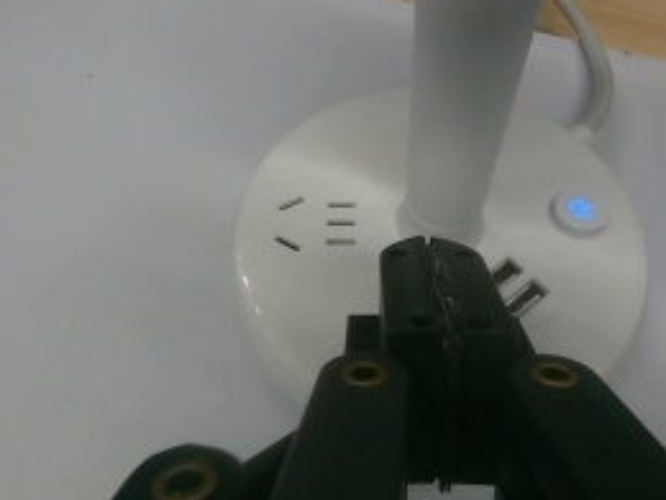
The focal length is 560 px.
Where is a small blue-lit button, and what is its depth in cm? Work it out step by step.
Location: (580, 214)
Edge pixels: (552, 210), (605, 210)
Apparent size = 605 - 552 = 53 px
True size ≈ 1.5 cm
Depth = focal length × true size / apparent size = 560 × 1.5 / 53 = 15.8 cm
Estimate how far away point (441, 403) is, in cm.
7.9
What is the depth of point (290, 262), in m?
0.150
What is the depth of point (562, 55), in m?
0.246
